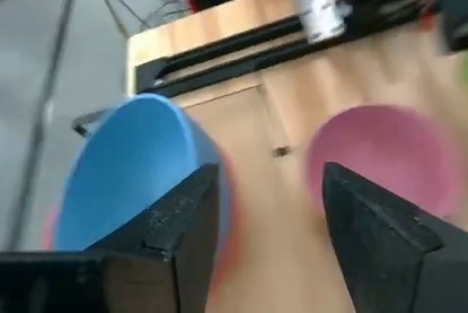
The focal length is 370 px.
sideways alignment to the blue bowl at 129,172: Left by 9.9 cm.
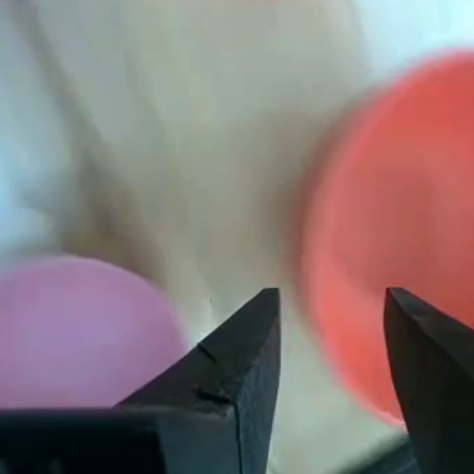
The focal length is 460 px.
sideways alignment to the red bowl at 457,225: Right by 7.5 cm.
